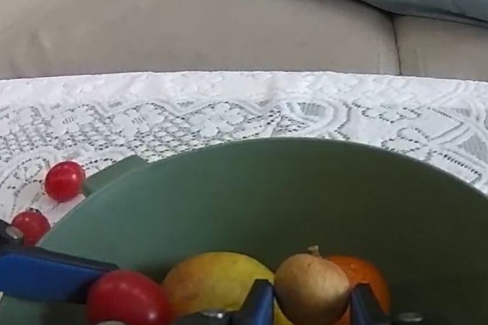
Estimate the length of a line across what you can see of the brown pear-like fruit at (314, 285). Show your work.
Actual span ≈ 2.1 cm
Edges: (288, 318), (333, 263)
Span in pixels = √((333 − 288)² + (318 − 263)²) = 71 px
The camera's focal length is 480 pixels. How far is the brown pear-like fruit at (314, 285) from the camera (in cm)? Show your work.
Distance from the camera = focal length × actual span / span in pixels = 480 × 2.1 / 71 = 14.2 cm
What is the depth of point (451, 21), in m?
0.618
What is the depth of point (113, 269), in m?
0.170
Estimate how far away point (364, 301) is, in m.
0.126
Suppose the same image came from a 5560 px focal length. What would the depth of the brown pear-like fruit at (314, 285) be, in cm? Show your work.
Distance from the camera = focal length × actual span / span in pixels = 5560 × 2.1 / 71 = 164.5 cm
